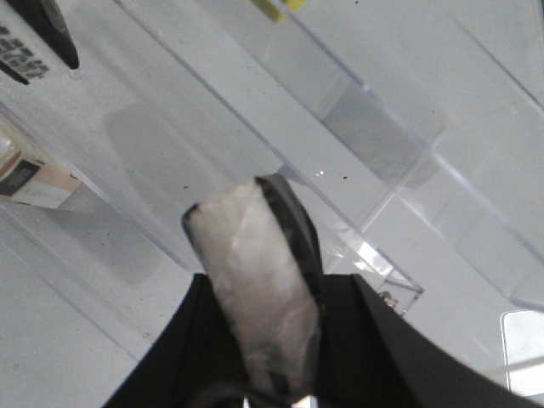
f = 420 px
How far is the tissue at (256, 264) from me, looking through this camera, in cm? Approximately 9.4 centimeters
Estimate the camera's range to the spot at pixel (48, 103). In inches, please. Approximately 9.3 inches
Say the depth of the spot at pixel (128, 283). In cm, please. Approximately 23.7 centimeters
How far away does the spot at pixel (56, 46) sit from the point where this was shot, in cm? Approximately 14.7 centimeters
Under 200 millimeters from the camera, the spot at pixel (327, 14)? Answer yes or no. No
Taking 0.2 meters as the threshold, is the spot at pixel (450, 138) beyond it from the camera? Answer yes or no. Yes
